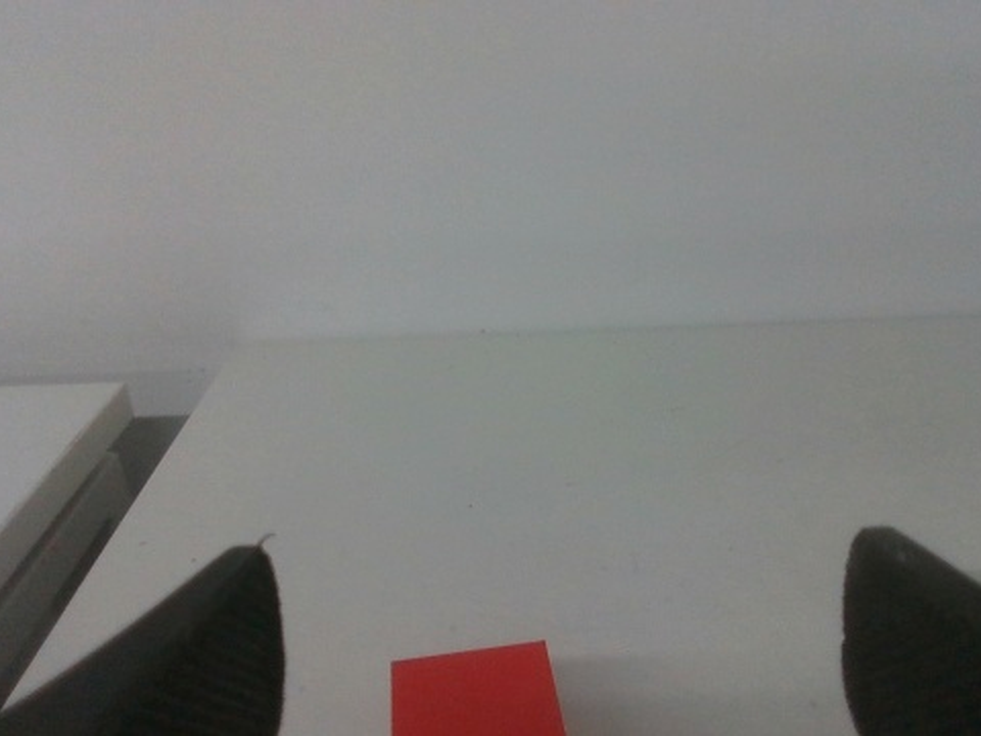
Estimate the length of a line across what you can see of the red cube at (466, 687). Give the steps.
Real size ≈ 5.0 cm
Opposite edges: (391, 687), (556, 687)
Size in pixels = 556 - 391 = 165 px
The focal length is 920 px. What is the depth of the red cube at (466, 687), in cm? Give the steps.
Distance = focal length * real size / size in pixels = 920 * 5.0 / 165 = 27.9 cm
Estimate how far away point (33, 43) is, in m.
0.553
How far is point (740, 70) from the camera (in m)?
0.578
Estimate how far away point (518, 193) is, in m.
0.603
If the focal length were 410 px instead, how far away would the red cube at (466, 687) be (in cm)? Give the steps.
Distance = focal length * real size / size in pixels = 410 * 5.0 / 165 = 12.4 cm
